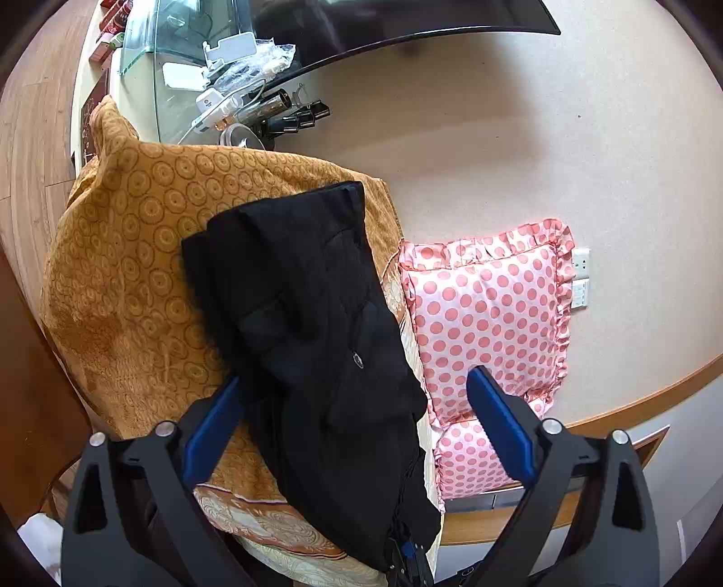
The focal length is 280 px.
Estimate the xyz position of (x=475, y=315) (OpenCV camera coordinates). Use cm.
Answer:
(25.0, 4.8, 57.0)

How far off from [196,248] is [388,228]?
42.1 centimetres

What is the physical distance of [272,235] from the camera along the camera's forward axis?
93mm

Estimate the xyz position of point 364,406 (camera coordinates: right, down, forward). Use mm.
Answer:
(2, 75, 175)

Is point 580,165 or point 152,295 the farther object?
point 580,165

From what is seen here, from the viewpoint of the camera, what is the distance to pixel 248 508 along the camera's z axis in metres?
0.135

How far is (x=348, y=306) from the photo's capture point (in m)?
0.185

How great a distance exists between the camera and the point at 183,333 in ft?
0.299

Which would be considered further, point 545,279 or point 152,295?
point 545,279

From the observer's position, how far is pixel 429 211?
0.643m

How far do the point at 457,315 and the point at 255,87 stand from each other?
64.8 centimetres

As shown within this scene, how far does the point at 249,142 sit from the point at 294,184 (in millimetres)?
447

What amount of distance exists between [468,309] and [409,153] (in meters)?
0.391

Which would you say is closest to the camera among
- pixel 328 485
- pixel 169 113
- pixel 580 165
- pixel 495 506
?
pixel 328 485

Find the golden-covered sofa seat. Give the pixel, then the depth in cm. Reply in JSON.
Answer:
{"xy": [136, 289], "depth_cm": 8.5}

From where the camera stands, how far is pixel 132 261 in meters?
0.081

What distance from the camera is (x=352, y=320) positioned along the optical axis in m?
0.188

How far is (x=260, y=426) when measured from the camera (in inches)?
3.78
